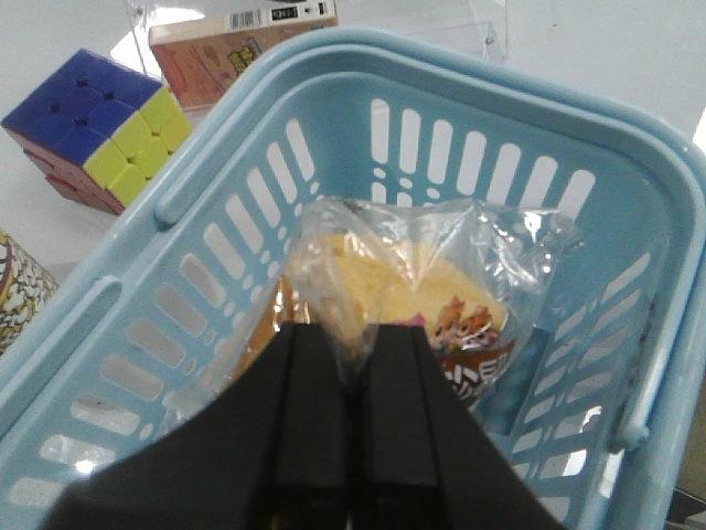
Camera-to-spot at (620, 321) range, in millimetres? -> 231 mm
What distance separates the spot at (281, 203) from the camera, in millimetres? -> 321 mm
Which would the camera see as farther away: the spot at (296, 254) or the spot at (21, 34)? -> The spot at (21, 34)
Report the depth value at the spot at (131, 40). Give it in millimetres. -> 564 mm
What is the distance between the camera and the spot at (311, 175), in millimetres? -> 339 mm
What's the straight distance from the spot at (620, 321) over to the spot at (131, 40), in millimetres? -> 535 mm
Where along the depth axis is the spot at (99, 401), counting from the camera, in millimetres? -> 245 mm
